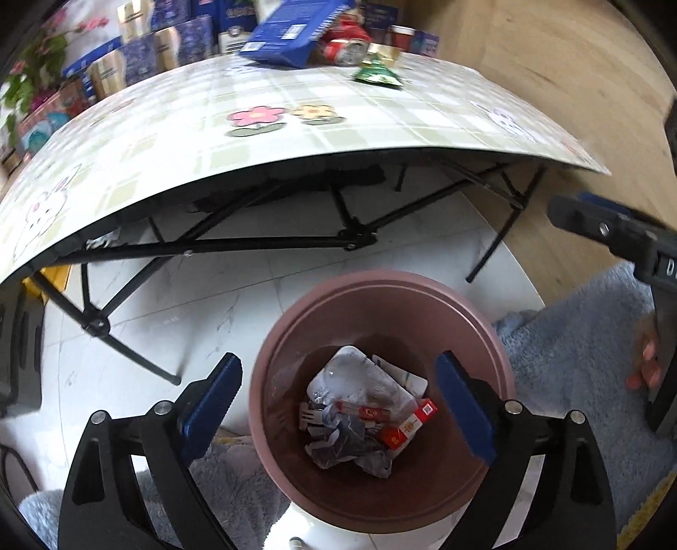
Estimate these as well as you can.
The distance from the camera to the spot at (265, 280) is 0.654 meters.
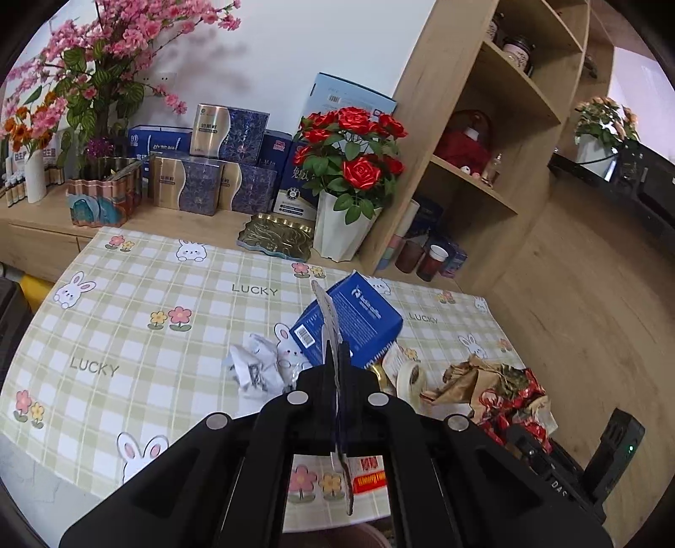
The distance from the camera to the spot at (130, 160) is 0.545 meters.
